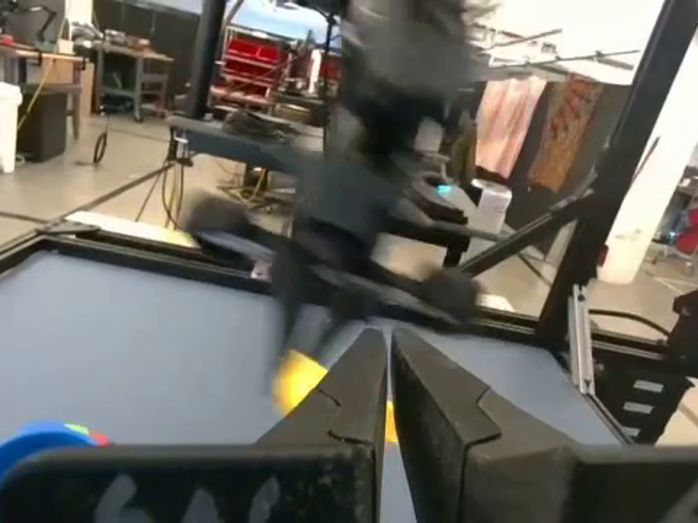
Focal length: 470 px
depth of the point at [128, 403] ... 40.7 cm.
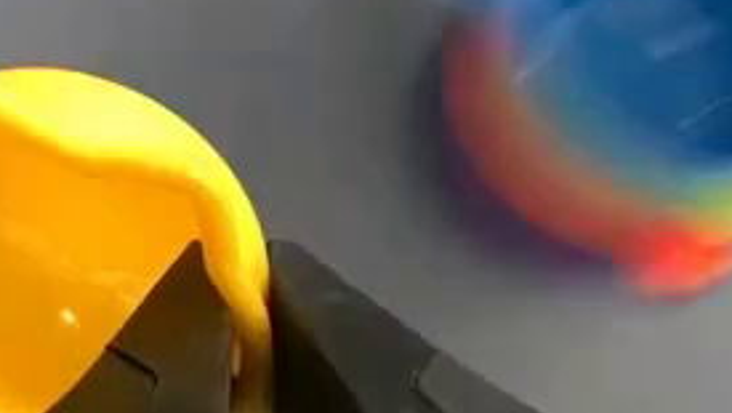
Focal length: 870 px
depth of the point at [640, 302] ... 22.1 cm.
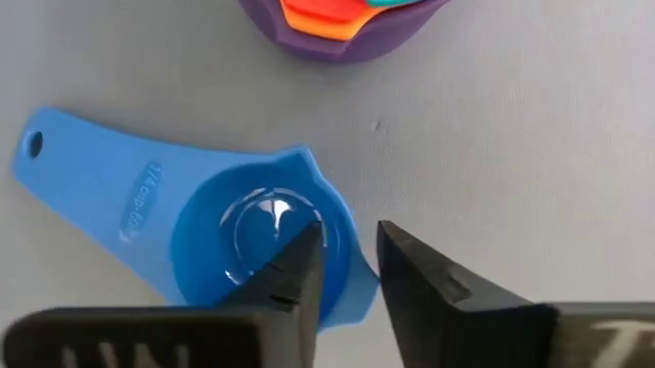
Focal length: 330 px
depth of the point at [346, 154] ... 12.6 cm.
